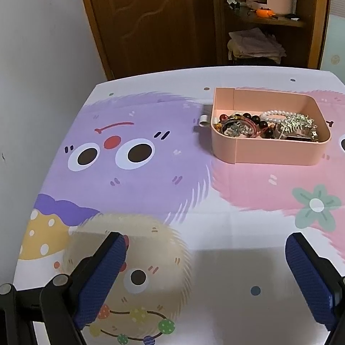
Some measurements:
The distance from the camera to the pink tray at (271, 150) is 0.27 metres.
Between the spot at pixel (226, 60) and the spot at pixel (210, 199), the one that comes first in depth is the spot at pixel (210, 199).
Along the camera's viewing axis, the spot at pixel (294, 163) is 0.28 metres out.
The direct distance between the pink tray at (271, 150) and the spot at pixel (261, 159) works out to 0.02 metres.
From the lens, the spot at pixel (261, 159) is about 0.29 metres away.
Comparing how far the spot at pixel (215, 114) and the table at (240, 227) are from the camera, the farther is the spot at pixel (215, 114).
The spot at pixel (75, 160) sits 0.37 metres from the camera.
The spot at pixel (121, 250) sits 0.11 metres from the camera.
